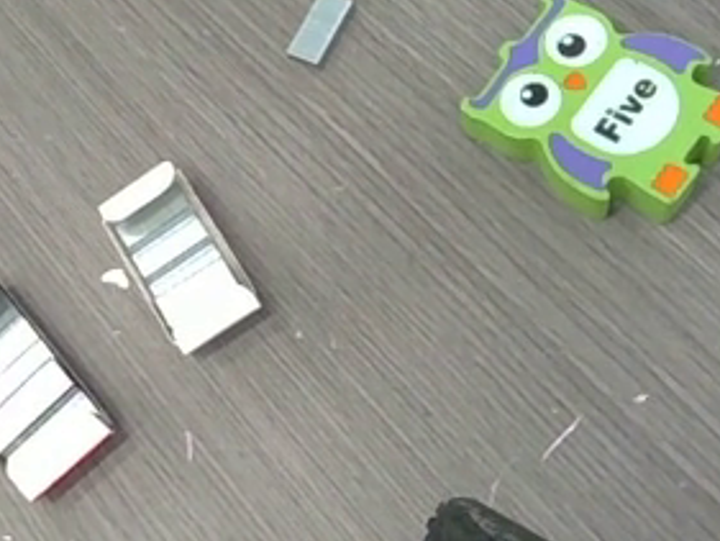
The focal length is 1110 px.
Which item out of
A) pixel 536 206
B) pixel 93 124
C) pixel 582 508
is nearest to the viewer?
pixel 582 508

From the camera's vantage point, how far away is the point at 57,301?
1.238 ft

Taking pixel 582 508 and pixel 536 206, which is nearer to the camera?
pixel 582 508

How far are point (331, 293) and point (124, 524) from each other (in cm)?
10.1

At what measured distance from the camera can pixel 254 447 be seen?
35.6 centimetres

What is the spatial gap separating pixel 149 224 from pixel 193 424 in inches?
2.75

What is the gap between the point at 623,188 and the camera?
0.357 metres

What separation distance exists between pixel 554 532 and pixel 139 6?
22.9 cm

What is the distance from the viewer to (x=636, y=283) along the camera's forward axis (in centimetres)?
35.6

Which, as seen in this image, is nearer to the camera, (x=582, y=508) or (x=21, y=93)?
(x=582, y=508)

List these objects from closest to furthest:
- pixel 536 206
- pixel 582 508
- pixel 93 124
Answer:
pixel 582 508
pixel 536 206
pixel 93 124

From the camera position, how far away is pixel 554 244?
0.362 metres

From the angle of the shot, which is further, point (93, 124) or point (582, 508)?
point (93, 124)

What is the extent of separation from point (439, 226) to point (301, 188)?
0.047m

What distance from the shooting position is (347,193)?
37.5 centimetres

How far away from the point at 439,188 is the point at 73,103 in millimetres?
135

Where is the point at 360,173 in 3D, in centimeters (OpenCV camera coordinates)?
(-0.2, -3.2, 37.6)

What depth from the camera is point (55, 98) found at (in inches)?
15.69

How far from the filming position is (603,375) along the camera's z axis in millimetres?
350

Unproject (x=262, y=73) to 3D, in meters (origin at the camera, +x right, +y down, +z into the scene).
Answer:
(-0.035, -0.068, 0.390)

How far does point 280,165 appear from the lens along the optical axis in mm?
380

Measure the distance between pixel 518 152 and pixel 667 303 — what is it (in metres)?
0.064

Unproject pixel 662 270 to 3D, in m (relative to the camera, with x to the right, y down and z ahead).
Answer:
(0.087, 0.001, 0.356)
